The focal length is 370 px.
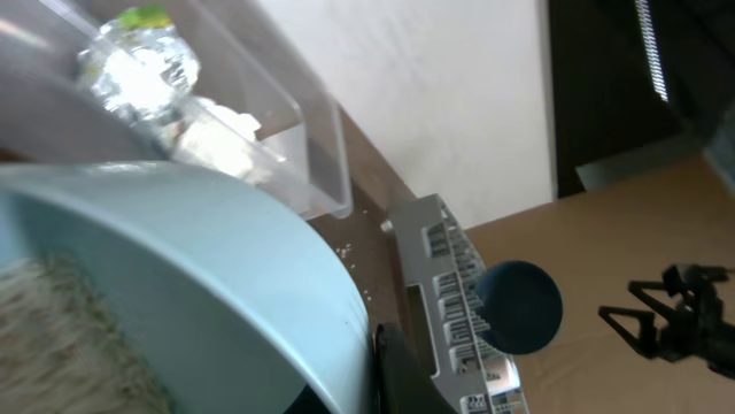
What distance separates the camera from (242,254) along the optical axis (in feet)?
0.235

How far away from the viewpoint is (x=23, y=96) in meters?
0.190

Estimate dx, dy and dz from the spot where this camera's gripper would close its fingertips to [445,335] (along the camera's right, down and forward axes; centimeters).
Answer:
(12.0, 17.0, 50.0)

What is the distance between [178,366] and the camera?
12.8cm

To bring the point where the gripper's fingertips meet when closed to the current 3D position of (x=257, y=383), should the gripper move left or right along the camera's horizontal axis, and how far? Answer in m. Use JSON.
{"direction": "left", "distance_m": 0.037}

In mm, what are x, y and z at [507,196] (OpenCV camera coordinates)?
(402, -34, 1097)

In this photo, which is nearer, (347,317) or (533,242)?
(347,317)

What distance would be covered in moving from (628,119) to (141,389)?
1050mm

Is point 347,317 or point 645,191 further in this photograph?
point 645,191

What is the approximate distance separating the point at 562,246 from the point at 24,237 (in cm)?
123.1

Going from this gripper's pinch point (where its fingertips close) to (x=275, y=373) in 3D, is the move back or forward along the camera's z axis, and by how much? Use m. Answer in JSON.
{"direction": "forward", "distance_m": 0.024}

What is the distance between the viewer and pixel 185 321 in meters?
0.124

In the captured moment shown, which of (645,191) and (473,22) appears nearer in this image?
(473,22)

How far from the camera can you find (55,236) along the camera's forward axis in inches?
3.98

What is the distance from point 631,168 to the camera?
1105 millimetres

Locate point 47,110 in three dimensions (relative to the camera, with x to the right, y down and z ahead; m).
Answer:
(-0.173, -0.052, 0.198)

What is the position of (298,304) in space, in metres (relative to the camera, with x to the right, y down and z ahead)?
(-0.014, 0.019, 0.073)

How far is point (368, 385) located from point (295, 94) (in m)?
0.292

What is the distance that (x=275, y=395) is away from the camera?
0.392ft

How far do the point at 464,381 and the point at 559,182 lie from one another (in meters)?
0.736

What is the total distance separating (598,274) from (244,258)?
1.205m

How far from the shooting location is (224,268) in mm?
65

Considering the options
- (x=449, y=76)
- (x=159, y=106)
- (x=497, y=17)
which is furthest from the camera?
(x=449, y=76)

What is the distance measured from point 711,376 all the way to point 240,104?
3.855ft

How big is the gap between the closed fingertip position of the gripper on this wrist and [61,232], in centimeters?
8.9

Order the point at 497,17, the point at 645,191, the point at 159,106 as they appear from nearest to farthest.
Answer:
the point at 159,106 < the point at 497,17 < the point at 645,191

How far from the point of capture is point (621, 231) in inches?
41.90
